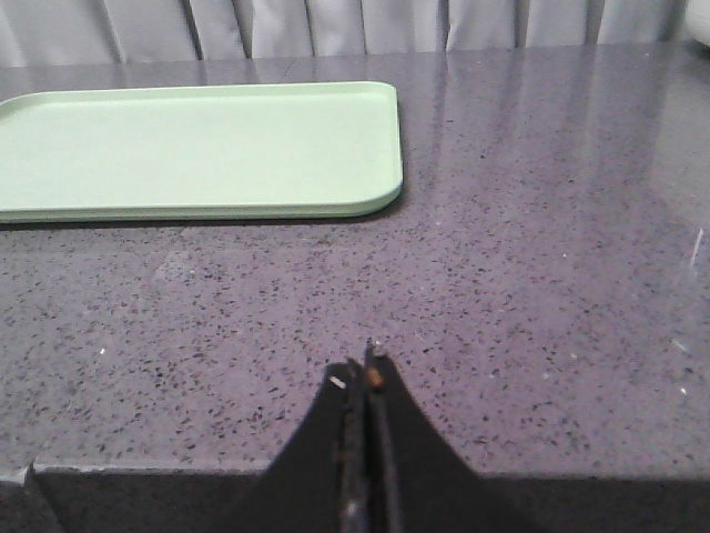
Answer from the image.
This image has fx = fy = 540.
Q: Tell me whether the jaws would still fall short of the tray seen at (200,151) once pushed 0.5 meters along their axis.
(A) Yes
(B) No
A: B
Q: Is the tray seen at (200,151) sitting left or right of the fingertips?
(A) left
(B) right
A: A
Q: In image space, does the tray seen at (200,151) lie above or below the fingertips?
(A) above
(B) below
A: A
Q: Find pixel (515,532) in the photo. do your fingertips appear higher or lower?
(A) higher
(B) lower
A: A
